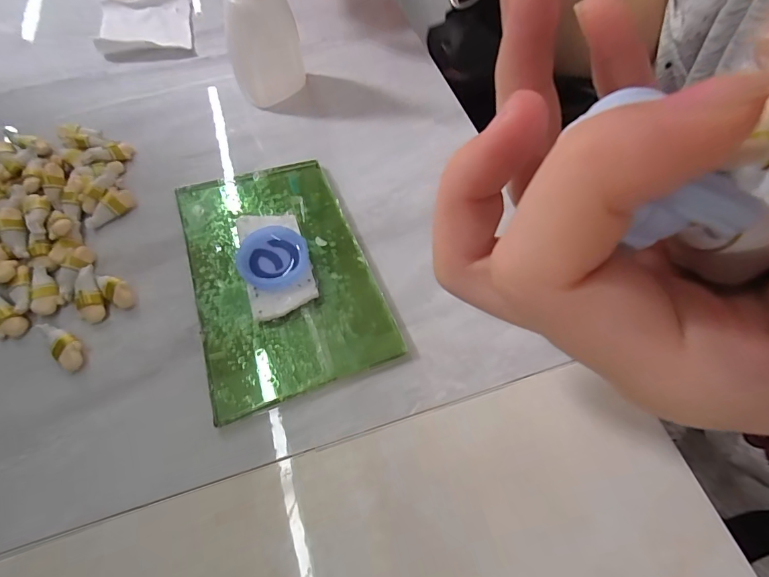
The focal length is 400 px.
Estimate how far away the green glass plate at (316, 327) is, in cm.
16.1
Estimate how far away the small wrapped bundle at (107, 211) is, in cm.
17.1
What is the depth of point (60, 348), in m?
0.139
